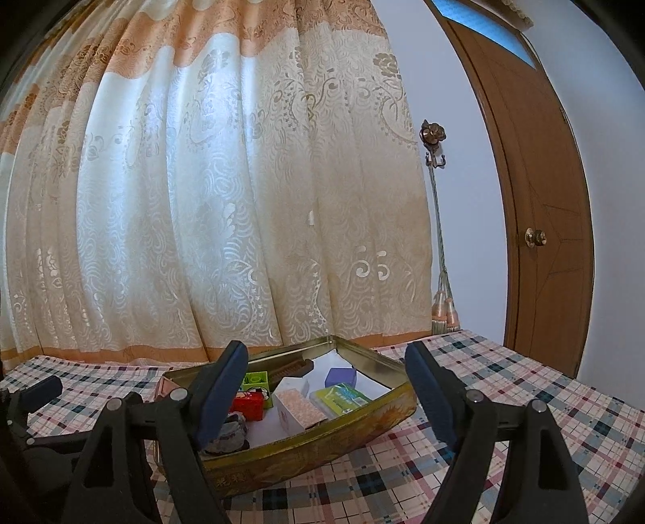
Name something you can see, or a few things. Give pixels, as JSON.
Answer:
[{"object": "brown wooden door", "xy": [540, 202]}]

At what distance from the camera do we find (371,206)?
410mm

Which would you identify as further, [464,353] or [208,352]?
[208,352]

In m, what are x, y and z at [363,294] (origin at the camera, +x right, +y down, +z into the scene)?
(0.067, 0.030, 0.434)

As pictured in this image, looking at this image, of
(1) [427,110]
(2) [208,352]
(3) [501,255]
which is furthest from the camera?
(3) [501,255]

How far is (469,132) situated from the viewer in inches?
20.38

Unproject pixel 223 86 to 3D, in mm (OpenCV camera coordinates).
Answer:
(-193, -364, 338)

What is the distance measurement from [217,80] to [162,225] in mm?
304

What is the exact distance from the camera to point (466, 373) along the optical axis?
0.32 meters

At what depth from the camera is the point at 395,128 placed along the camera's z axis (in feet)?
1.28

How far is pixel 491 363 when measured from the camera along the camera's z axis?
32.3 cm

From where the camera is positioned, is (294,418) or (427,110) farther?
(427,110)

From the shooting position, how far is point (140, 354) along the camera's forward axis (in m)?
0.41

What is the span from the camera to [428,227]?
1.433 ft

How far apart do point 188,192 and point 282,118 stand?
0.21 m

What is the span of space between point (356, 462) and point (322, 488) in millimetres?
45

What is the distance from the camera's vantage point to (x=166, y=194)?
35.7 cm

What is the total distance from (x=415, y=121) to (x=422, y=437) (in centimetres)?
62.8
